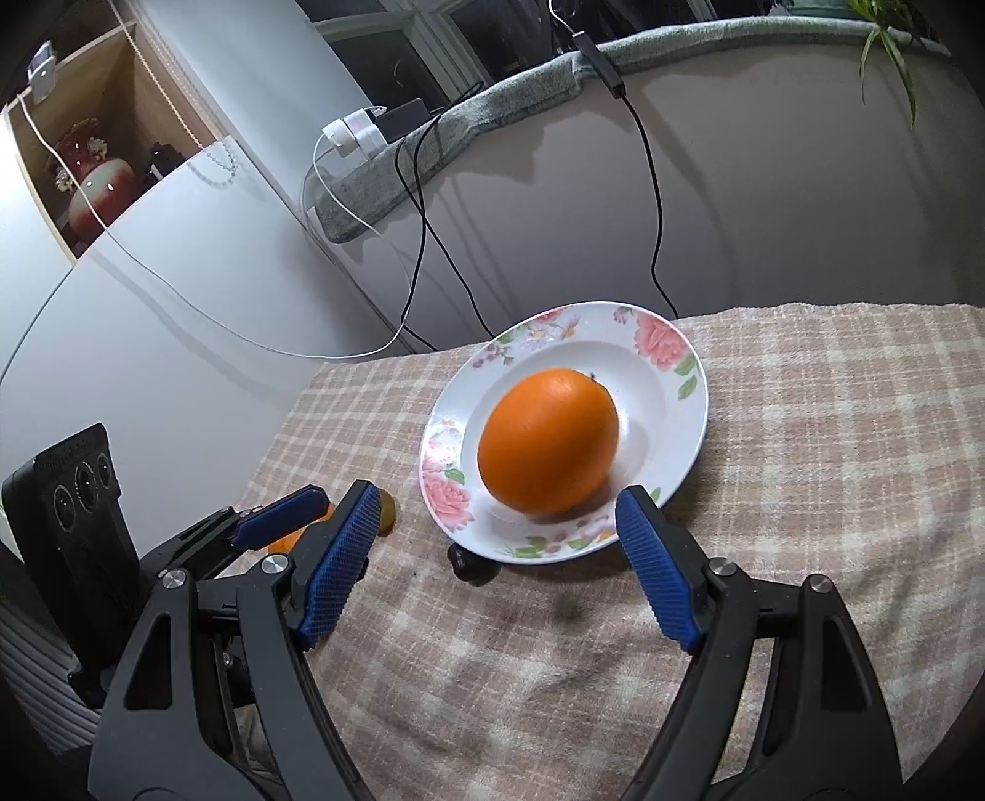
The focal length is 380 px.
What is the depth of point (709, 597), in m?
0.064
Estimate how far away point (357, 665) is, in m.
0.187
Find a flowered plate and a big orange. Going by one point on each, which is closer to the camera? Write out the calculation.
Flowered plate: pixel (651, 371), depth ~ 20.9 cm
Big orange: pixel (548, 440), depth ~ 16.1 cm
Compare the depths: 16.1 < 20.9
Answer: big orange
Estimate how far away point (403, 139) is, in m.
0.351
